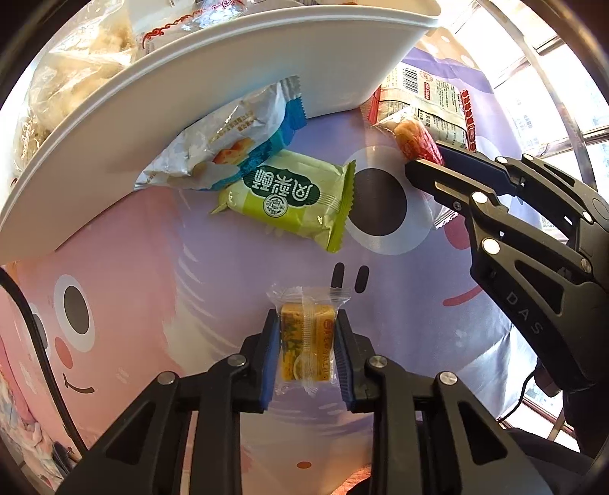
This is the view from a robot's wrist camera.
what is distance of the small yellow snack pack at (306,345) to the camera
(Unit: centimeters)
11.4 cm
Depth to the blue-and-silver pack at (228,143), please. (Unit: centimeters)
7.4 cm
Estimate the distance between the camera and the green pack at (291,196). (Unit: centimeters)
11.1 cm
What's the distance from my viewpoint to the spot at pixel (255,149)? (Unit: centimeters)
8.7 cm
Estimate the distance between the camera and the spot at pixel (293,309). (Unit: centimeters)
11.7 cm
